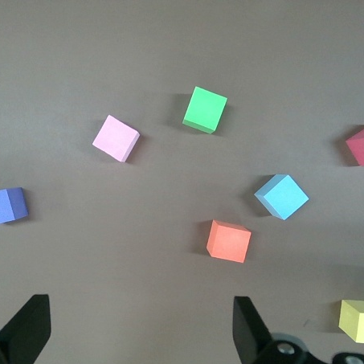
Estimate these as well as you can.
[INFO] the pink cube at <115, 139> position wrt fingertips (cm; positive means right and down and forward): [-7.1, -12.9, 41.0]
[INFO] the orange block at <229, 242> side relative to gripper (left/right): right
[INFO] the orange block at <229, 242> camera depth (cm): 57.4
